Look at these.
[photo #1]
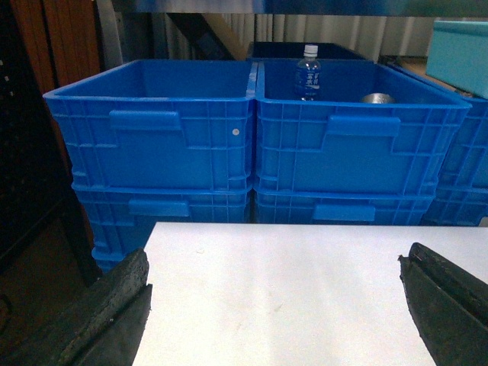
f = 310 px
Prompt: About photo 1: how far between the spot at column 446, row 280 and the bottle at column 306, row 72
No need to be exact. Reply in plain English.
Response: The distance separating the spot at column 446, row 280 and the bottle at column 306, row 72 is roughly 0.72m.

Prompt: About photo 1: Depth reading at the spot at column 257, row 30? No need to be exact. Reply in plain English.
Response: Relative to the camera, the spot at column 257, row 30 sits at a depth of 1.76m.

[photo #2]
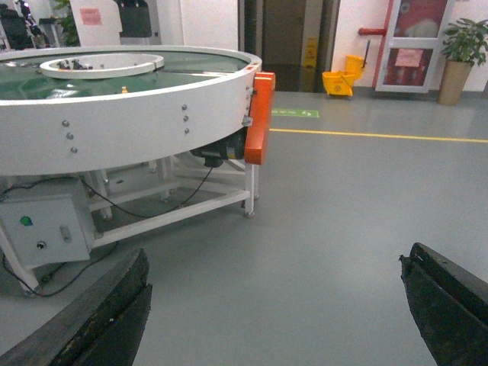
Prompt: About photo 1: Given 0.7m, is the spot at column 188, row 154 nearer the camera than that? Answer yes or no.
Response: Yes

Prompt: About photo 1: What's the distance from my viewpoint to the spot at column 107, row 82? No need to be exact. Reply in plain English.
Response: The spot at column 107, row 82 sits 0.61m from the camera.

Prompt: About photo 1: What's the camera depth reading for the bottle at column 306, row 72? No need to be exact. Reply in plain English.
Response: The bottle at column 306, row 72 is at a depth of 0.73m.

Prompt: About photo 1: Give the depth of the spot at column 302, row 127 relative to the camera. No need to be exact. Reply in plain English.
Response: The spot at column 302, row 127 appears at a camera distance of 0.46m.

